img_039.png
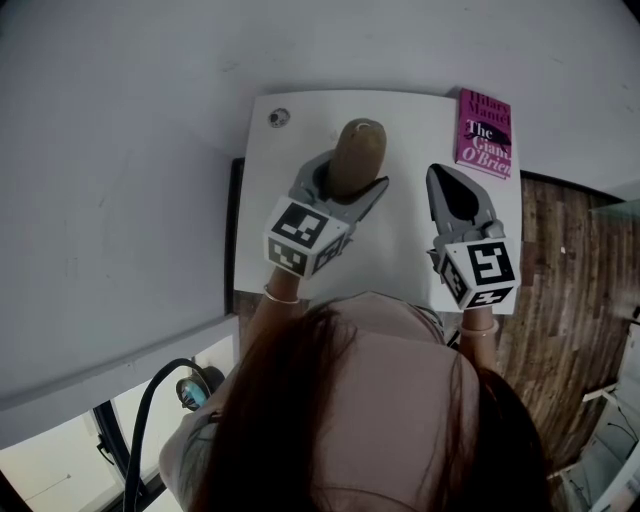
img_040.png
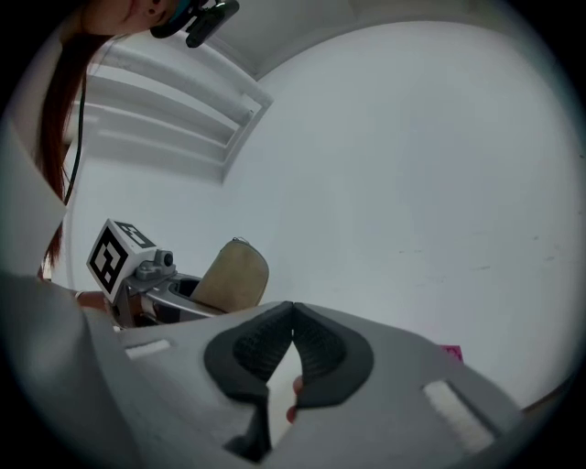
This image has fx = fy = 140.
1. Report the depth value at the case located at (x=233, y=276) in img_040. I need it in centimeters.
15.3 centimetres.
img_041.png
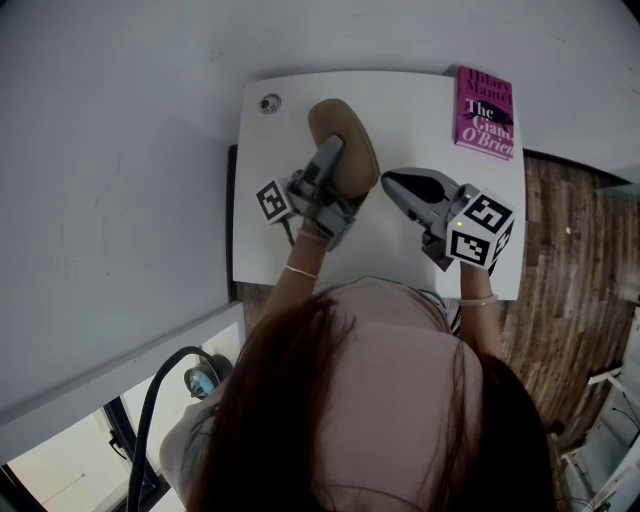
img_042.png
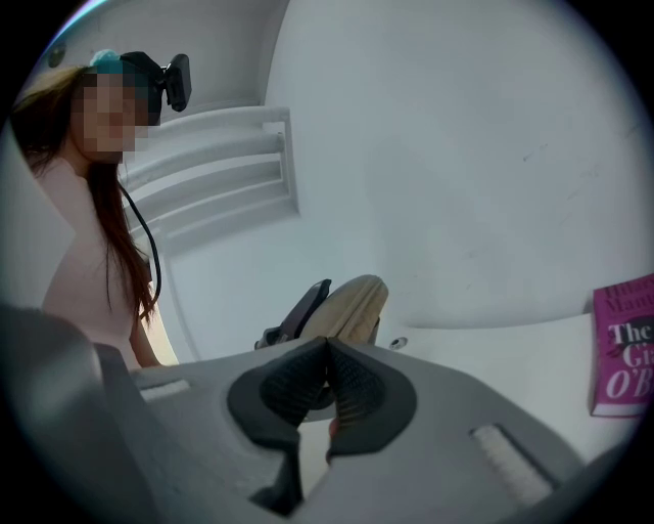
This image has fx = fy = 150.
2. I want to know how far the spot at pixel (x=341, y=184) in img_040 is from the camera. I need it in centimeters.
47.2 centimetres.
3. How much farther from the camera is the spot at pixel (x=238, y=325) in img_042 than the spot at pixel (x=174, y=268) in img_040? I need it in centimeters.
62.3 centimetres.
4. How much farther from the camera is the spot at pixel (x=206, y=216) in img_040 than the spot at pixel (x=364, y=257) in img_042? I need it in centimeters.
19.7 centimetres.
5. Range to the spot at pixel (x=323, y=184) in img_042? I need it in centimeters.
73.4 centimetres.
